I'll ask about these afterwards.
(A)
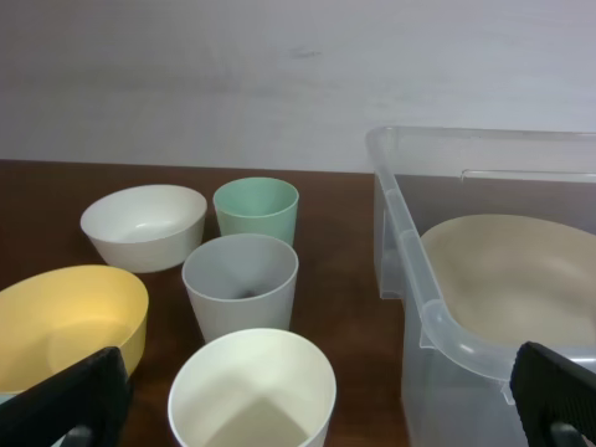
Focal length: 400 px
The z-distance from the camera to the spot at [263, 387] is twenty-four centimetres.
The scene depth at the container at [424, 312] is sixteen centimetres.
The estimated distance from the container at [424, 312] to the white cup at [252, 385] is twelve centimetres.
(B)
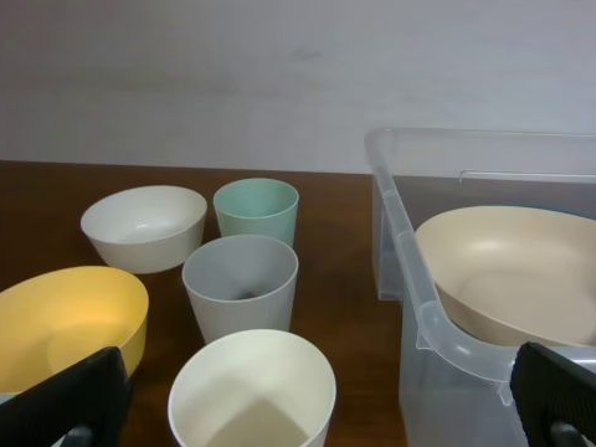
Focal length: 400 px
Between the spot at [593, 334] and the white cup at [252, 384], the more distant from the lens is the spot at [593, 334].
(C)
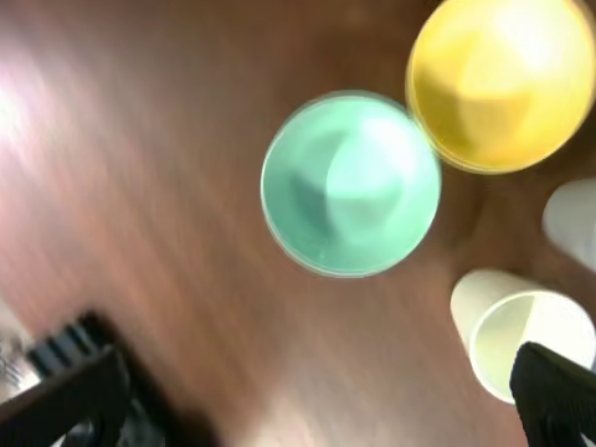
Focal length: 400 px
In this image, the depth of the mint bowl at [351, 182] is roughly thirty-one centimetres.
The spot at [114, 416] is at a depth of nine centimetres.
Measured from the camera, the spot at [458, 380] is thirty-three centimetres away.
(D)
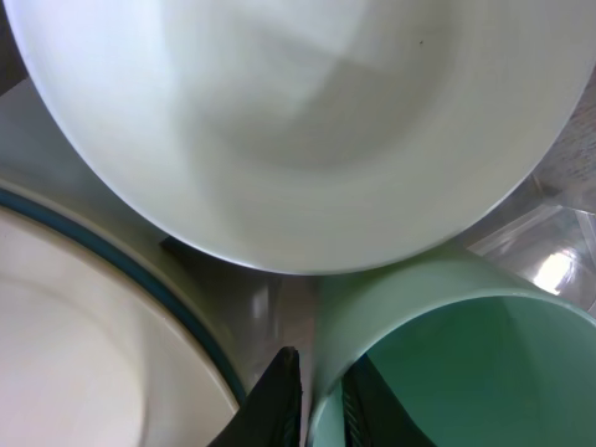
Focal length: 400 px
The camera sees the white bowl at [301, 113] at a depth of thirteen centimetres.
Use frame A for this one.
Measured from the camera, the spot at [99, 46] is fifty-eight centimetres away.
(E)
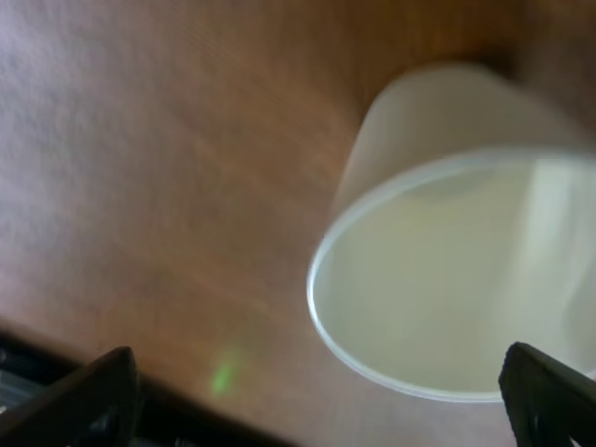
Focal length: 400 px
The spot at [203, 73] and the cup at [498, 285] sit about thirteen centimetres from each other.
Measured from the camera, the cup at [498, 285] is twelve centimetres away.
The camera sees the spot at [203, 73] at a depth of fifteen centimetres.
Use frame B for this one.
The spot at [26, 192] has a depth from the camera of fifty-eight centimetres.
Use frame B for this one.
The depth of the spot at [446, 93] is fifty-six centimetres.
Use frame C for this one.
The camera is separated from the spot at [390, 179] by thirty-one centimetres.
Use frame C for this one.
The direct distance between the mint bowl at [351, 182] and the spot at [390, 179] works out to three centimetres.
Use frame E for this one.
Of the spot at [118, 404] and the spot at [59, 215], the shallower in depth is the spot at [118, 404].
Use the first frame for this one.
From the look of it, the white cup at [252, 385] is twenty-three centimetres from the camera.
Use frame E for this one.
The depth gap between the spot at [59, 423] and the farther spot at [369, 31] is six centimetres.
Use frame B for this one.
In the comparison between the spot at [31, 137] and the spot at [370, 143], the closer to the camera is the spot at [370, 143].
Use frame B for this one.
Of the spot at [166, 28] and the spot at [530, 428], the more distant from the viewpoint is the spot at [166, 28].
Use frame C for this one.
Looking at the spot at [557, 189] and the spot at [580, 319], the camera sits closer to the spot at [580, 319].
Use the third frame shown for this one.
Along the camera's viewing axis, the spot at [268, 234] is thirty-three centimetres out.
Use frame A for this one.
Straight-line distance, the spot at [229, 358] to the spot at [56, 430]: fifteen centimetres.
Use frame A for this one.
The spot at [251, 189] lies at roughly forty centimetres from the camera.
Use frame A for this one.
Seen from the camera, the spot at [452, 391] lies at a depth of eighteen centimetres.
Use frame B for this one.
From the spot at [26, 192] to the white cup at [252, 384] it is fifty-one centimetres.
